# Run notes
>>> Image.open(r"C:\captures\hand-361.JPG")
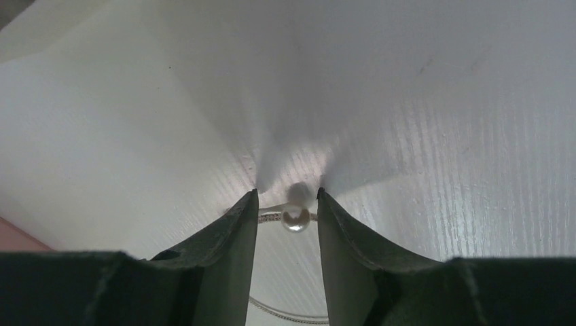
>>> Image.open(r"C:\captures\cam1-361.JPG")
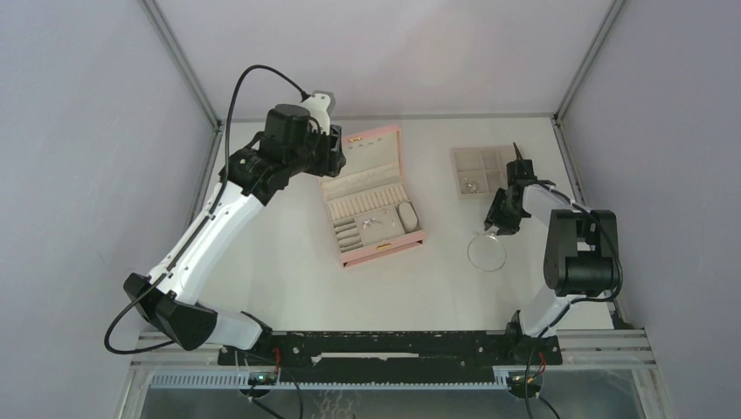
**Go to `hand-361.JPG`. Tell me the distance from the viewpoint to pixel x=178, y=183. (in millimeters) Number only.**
161

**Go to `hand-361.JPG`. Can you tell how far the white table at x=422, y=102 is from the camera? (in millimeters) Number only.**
115

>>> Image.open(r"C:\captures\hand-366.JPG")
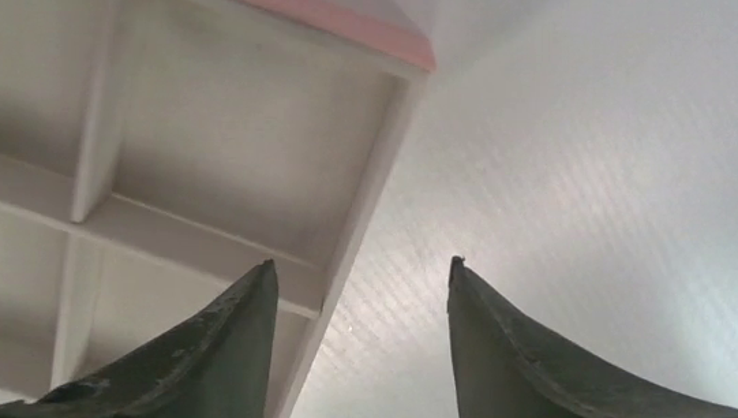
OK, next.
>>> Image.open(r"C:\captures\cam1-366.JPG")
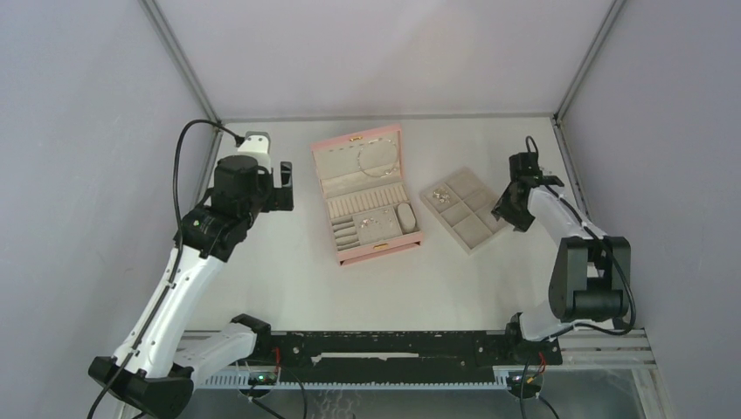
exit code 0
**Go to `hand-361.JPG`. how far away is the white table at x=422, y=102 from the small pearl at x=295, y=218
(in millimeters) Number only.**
85

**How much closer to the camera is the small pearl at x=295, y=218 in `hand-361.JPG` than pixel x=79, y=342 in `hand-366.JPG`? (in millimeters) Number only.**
74

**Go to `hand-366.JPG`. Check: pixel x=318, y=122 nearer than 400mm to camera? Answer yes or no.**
yes

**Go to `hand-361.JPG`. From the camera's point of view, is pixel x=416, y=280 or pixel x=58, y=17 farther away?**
pixel x=58, y=17

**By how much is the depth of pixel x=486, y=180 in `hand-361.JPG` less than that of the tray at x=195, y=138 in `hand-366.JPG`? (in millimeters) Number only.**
68

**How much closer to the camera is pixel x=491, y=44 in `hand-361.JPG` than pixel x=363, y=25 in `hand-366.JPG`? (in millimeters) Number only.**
77

